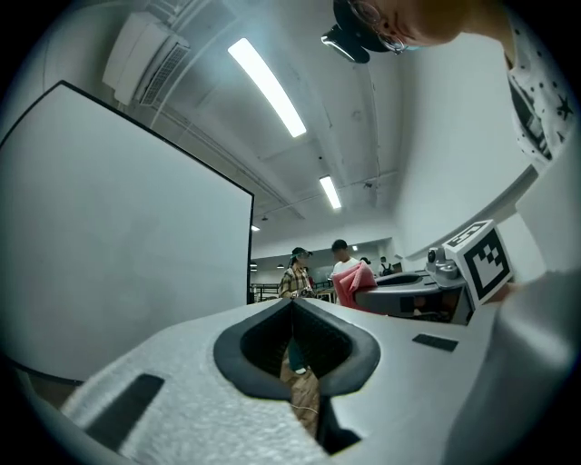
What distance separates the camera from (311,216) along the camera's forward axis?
4.755 metres

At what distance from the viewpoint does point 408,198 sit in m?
2.300

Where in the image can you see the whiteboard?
(109, 245)

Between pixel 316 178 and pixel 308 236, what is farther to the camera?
pixel 308 236

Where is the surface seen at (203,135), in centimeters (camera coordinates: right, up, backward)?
(-146.7, 160.8, -182.0)

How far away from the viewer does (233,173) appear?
2.946 meters

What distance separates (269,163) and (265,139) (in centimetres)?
56.7

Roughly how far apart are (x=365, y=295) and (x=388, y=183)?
364.6 centimetres

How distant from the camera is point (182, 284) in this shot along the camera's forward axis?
15.49 inches

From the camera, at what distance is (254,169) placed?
8.956 ft

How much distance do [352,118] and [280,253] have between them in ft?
14.378

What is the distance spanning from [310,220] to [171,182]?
14.669 ft

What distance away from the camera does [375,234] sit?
3.673 meters

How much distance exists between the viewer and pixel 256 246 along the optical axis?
5.511 metres

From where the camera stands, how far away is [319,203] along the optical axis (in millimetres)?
4120

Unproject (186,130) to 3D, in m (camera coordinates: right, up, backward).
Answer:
(-1.675, 1.619, -1.596)

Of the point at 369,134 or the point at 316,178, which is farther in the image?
the point at 316,178

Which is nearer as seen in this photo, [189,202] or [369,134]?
[189,202]
